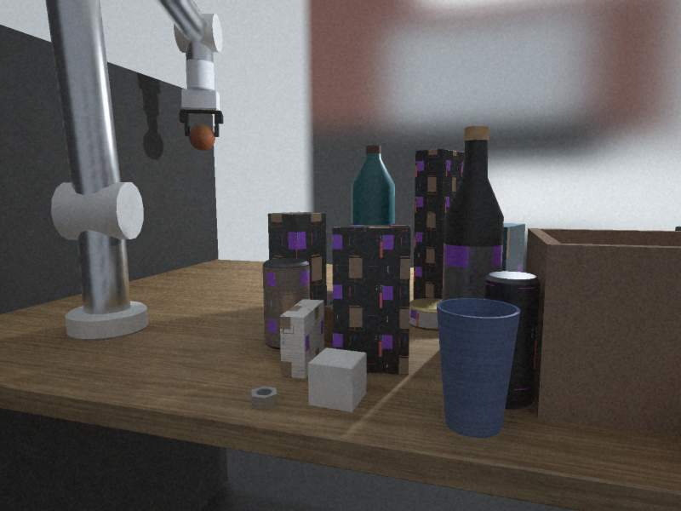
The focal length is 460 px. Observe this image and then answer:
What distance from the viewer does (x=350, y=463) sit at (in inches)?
16.18

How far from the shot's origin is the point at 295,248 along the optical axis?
27.55 inches

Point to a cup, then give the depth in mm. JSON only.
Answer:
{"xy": [476, 362], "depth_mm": 395}

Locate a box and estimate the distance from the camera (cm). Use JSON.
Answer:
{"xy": [301, 337], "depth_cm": 53.6}

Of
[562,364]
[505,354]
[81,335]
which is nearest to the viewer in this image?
[505,354]

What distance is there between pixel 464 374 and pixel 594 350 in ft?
0.42

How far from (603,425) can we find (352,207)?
23.78 inches

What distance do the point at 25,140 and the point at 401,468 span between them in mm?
904

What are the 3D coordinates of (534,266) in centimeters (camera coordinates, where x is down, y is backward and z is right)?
(1.3, -52.4, 22.1)

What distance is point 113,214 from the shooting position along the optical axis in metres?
0.67

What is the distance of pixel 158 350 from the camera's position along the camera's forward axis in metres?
0.64

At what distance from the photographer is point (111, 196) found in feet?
2.21

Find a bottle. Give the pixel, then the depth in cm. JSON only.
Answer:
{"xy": [472, 225], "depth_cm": 57.5}

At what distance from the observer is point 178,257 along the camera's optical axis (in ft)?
4.37

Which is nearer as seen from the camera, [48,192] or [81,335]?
[81,335]

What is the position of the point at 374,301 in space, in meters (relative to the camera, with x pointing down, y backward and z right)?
(0.054, -0.545, 0.041)

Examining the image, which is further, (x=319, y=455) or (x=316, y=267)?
(x=316, y=267)

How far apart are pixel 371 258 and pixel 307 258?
20.2cm

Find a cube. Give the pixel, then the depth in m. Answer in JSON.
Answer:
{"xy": [337, 379], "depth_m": 0.458}

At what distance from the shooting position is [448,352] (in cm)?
41.0

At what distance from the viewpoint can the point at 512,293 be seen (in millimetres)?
445
